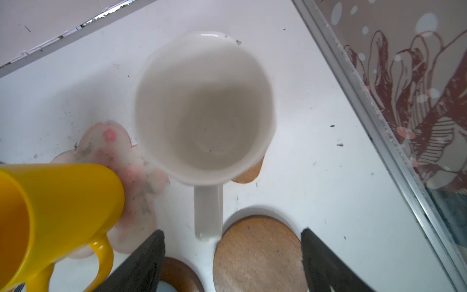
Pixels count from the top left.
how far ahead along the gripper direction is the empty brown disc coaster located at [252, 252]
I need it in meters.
0.053 meters.
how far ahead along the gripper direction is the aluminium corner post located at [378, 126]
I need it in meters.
0.177 meters.
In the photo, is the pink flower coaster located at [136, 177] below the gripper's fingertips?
No.
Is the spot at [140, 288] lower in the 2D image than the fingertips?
Yes.
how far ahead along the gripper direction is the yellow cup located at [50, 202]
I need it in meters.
0.021 meters.
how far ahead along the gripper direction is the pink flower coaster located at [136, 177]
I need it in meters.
0.103 meters.
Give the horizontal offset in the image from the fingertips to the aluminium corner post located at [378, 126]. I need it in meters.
Right 0.225 meters.
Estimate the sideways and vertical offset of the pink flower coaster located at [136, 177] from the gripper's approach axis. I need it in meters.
Left 0.122 meters, then down 0.038 meters.
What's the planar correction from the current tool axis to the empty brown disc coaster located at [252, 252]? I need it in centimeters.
Right 2.2 centimeters, then down 9.9 centimeters.
